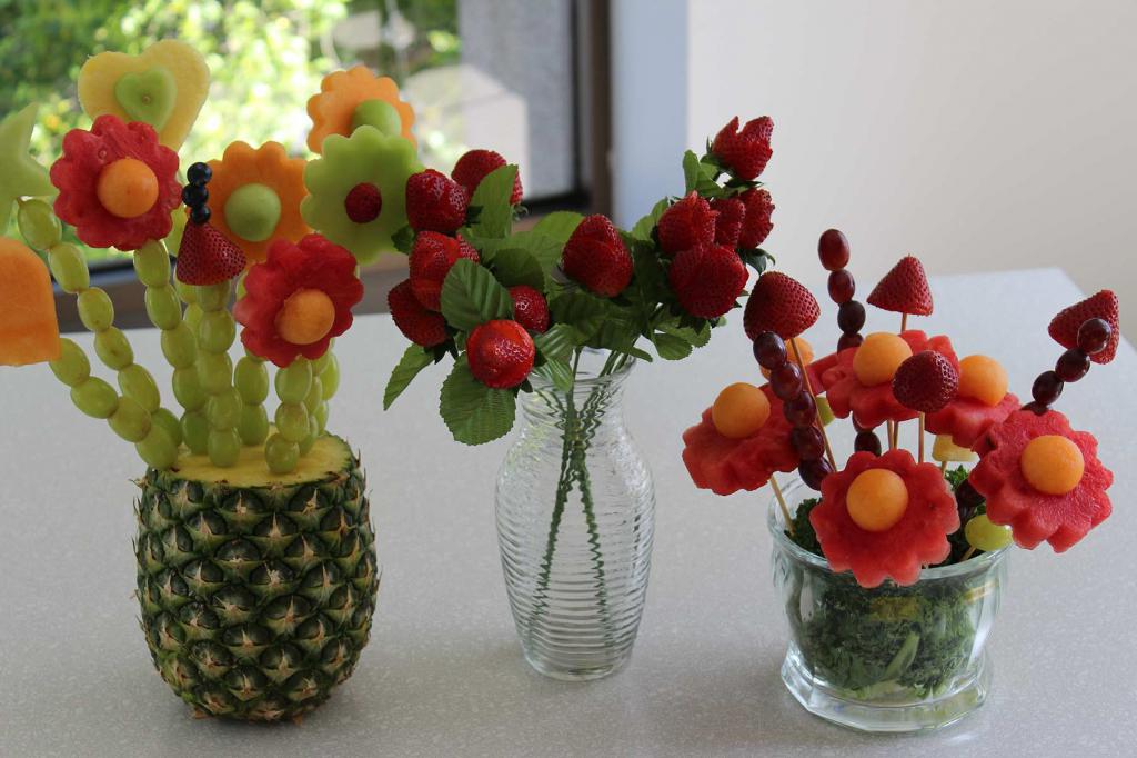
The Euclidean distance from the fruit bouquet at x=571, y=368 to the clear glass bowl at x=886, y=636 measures 22.6 centimeters.
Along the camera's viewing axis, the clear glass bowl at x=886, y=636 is 108.4 centimeters out.
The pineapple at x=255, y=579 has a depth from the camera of 107.7 centimeters.
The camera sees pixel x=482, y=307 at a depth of 98.1 centimeters.
